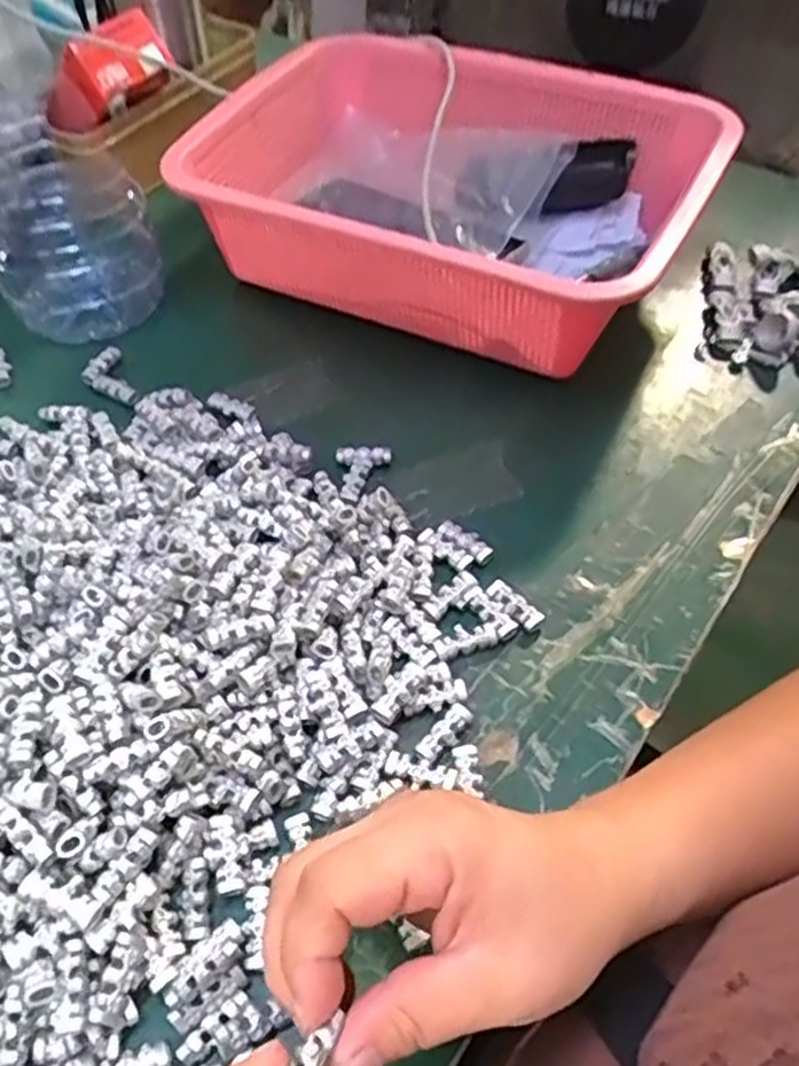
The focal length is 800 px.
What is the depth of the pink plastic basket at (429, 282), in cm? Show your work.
Endpoints: (210, 109), (676, 253)
Physical span: about 30.8 cm
Apparent span = sqrt((676 - 210)^2 + (253 - 109)^2) = 488 px
Distance = focal length * physical span / apparent span = 800 * 30.8 / 488 = 50.5 cm
